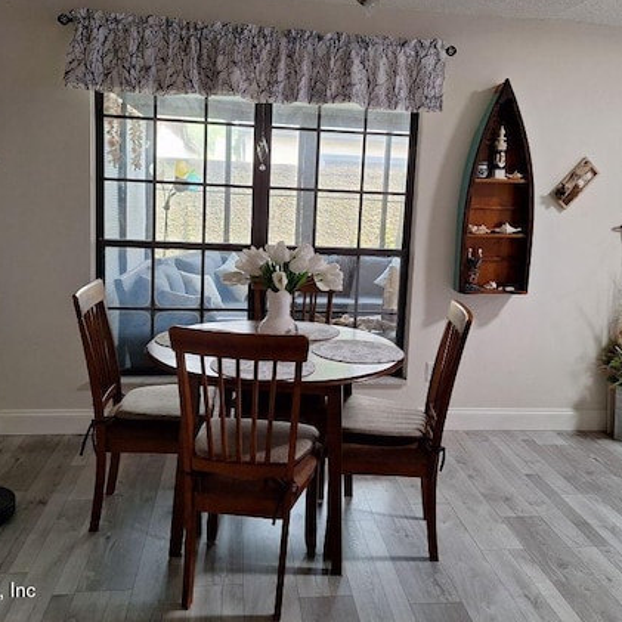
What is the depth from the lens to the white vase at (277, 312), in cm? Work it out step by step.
Edges: (281, 290), (281, 334)
Actual size across the line of sight ≈ 18.3 cm
Size in the image = 334 - 290 = 44 px
Focal length ≈ 610 px
Depth = focal length * actual size / size in the image = 610 * 18.3 / 44 = 253.7 cm
